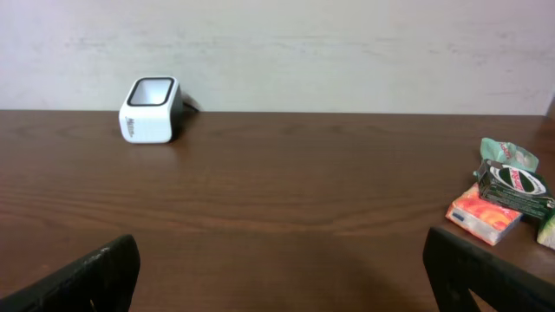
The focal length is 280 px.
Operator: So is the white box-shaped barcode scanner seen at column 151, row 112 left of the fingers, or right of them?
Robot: left
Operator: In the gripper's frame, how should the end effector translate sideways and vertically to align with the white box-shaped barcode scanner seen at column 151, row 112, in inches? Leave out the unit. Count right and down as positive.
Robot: [-8.2, 2.3]
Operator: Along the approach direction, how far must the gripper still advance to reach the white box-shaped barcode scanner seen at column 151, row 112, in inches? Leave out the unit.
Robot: 14.9
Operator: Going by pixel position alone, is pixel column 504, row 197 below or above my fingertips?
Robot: Above
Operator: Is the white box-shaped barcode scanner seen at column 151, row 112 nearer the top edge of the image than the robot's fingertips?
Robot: Yes
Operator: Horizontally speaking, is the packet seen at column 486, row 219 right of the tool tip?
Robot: Yes
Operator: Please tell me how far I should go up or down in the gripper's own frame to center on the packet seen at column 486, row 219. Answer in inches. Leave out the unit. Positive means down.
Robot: 4.6
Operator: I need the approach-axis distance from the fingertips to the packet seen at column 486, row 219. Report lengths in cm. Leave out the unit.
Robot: 17.4
